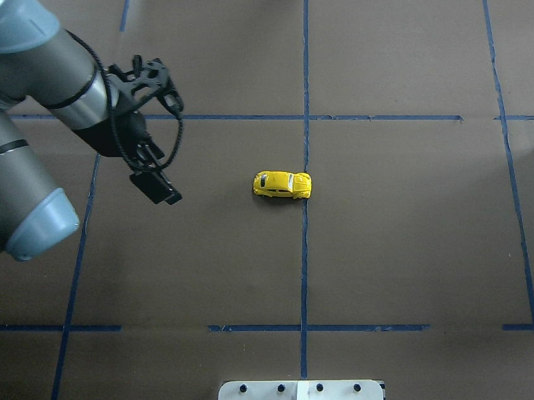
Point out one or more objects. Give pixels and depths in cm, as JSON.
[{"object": "white pedestal column base", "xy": [264, 389], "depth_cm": 70.8}]
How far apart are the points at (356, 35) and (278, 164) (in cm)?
34.8
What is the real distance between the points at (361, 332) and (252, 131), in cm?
42.9
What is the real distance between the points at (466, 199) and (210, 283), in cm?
49.3
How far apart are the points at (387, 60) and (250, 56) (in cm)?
29.1
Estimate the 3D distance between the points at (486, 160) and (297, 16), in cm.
50.4
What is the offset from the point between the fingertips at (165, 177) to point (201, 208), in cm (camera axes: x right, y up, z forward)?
1.6, -6.0, 14.5
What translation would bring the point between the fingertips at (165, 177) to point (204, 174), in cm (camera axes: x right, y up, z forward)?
1.6, 0.3, 17.1
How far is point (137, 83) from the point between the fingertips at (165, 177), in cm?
18.3
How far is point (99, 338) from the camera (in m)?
0.743
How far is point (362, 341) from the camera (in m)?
0.750
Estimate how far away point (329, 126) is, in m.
0.892
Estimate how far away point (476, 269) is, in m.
0.791
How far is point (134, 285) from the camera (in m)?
0.782
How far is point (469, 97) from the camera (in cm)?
91.9
